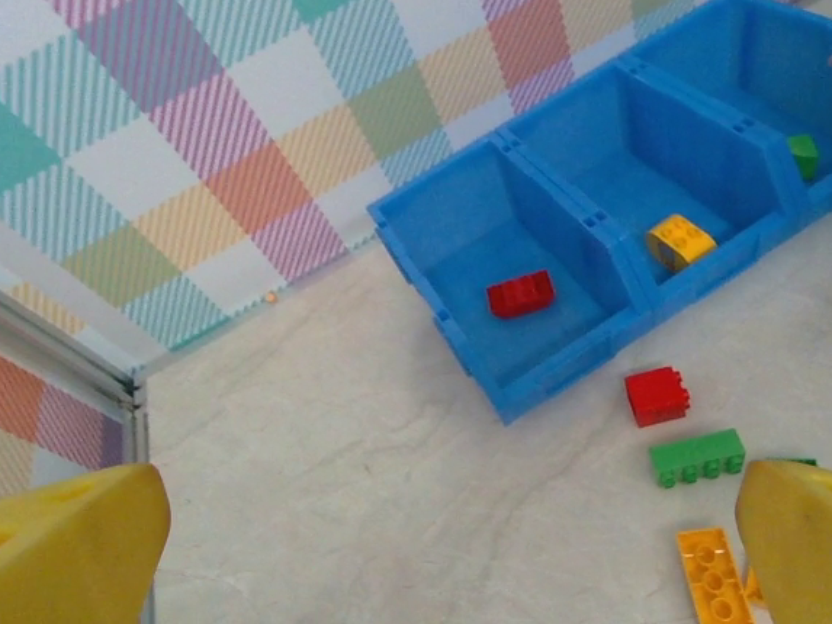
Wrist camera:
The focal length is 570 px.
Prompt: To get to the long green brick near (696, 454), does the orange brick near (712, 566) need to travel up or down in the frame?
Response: up

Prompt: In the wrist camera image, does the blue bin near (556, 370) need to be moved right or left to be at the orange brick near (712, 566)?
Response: right

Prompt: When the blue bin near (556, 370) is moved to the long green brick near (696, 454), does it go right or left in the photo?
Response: right

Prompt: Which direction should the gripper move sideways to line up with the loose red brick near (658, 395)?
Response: right

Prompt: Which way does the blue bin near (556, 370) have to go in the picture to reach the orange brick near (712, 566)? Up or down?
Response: down

